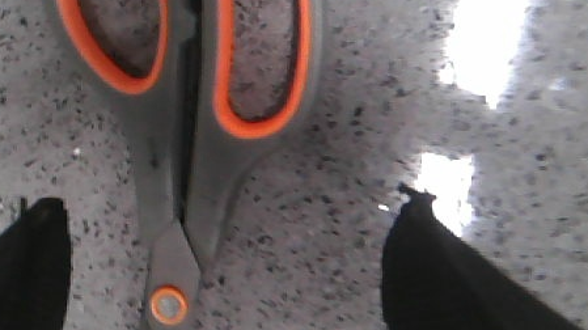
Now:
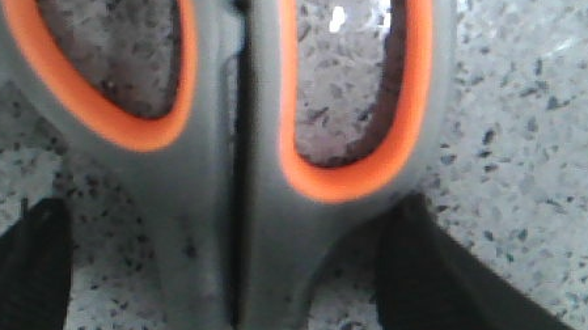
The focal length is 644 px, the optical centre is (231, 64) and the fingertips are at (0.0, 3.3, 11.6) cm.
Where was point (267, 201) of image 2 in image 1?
[203, 133]
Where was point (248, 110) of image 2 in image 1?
[198, 75]
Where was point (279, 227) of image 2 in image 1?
[211, 152]
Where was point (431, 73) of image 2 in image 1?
[309, 58]
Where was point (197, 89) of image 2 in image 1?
[165, 56]
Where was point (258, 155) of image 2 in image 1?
[201, 103]
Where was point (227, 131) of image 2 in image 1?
[187, 91]
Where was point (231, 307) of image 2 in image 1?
[180, 208]
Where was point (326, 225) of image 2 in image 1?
[241, 155]
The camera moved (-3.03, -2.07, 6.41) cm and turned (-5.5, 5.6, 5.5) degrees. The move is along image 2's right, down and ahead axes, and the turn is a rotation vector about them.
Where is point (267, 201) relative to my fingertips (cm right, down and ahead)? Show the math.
In image 1: (203, 133)
Lens distortion: small
Corrected for the turn = (203, 133) rotated by (5.5, -5.6, -5.5) degrees = (144, 77)
Disparity in y = 77 - 201 = -124 px
Pixels from centre = 77 - 64 = 13 px
Depth = (focal length * move down - pixels from centre * move ahead) / disparity = (644 * (-2.07) - 13 * 6.41) / (-124) = (-1333.08 - 83.33) / (-124) = -1416.41 / (-124) = 11.4 cm
Right of the camera = (x - centre x) * depth / focal length = (267 - 231) * 11.4 / 644 = 0.6 cm
Down from the camera = (y - centre y) * depth / focal length = (201 - 64) * 11.4 / 644 = 2.4 cm
From the fingertips = (right, down, depth) - fingertips = (0.6, 2.4, 11.4) - (0.0, 3.3, 11.6) = (0.6, -0.9, -0.2) cm
Would closing now pinch that exact spot? yes
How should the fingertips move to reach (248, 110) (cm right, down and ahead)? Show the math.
In image 1: (198, 75)
Lens distortion: small
Corrected for the turn = (198, 75) rotated by (5.5, -5.6, -5.5) degrees = (132, 19)
Disparity in x = 132 - 248 = -116 px
Pixels from centre = 132 - 231 = -99 px
Depth = (focal length * move right - pixels from centre * move ahead) / disparity = (644 * (-3.03) - (-99) * 6.41) / (-116) = (-1951.32 - (-634.59)) / (-116) = -1316.73 / (-116) = 11.4 cm
Right of the camera = (x - centre x) * depth / focal length = (248 - 231) * 11.4 / 644 = 0.3 cm
Down from the camera = (y - centre y) * depth / focal length = (110 - 64) * 11.4 / 644 = 0.8 cm
From the fingertips = (right, down, depth) - fingertips = (0.3, 0.8, 11.4) - (0.0, 3.3, 11.6) = (0.3, -2.5, -0.2) cm
Would closing now pinch that exact spot? no
